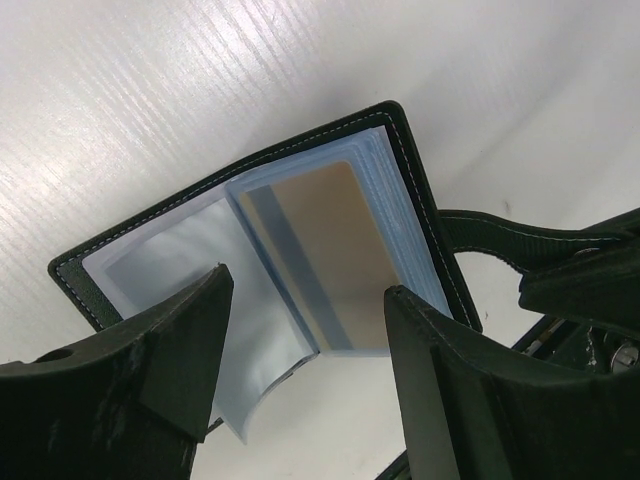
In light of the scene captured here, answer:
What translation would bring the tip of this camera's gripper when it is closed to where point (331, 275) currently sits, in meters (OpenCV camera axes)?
(0.010, -0.006, 0.012)

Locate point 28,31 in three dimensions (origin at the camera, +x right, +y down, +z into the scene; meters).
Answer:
(-0.100, -0.073, 0.132)

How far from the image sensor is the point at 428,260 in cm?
14.6

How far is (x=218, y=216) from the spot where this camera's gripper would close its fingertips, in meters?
0.048

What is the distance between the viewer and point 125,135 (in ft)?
0.490

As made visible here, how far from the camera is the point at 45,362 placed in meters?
0.076

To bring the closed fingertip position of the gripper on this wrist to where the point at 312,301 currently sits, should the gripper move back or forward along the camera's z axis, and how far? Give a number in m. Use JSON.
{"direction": "forward", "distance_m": 0.024}

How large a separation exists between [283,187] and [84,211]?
78mm

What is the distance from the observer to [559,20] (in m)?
0.210

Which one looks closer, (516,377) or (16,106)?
(516,377)

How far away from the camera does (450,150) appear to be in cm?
20.4

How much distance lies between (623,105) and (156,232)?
28.1 centimetres

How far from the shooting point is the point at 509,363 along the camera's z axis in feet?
0.242

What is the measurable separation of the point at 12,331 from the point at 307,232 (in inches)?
4.75

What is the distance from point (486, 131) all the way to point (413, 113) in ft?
0.155

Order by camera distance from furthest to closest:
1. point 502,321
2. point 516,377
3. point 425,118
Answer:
point 502,321 → point 425,118 → point 516,377

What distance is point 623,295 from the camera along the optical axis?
0.105 m

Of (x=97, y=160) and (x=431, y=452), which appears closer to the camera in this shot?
(x=431, y=452)

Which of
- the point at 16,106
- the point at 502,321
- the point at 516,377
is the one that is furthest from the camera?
the point at 502,321

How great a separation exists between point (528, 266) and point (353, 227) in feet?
0.193

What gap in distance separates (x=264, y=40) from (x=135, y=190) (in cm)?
8.0

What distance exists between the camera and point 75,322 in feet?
0.516

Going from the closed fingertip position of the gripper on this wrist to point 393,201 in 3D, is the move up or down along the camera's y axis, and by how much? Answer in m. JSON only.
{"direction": "up", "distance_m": 0.034}

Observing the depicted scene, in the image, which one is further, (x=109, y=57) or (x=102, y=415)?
(x=109, y=57)

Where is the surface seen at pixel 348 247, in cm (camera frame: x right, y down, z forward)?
(1.0, 0.1, 14.9)

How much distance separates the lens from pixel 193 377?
111mm

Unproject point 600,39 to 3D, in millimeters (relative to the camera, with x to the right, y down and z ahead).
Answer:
(160, -119, 224)
